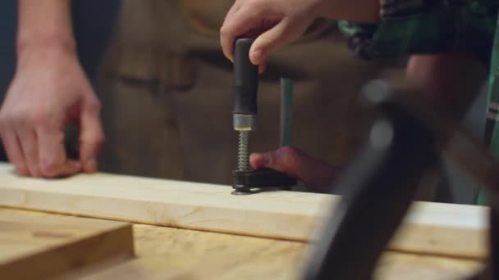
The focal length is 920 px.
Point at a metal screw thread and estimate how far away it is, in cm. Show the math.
Pixel: (243, 151)
Endpoints: (243, 170), (244, 131)
Size in pixels = sqrt((244 - 243)**2 + (170 - 131)**2) = 39 px
Real size ~ 5.0 cm
Depth = focal length * real size / size in pixels = 920 * 5.0 / 39 = 117.9 cm
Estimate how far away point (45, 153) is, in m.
1.30
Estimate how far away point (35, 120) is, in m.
1.35
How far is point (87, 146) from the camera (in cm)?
136.2
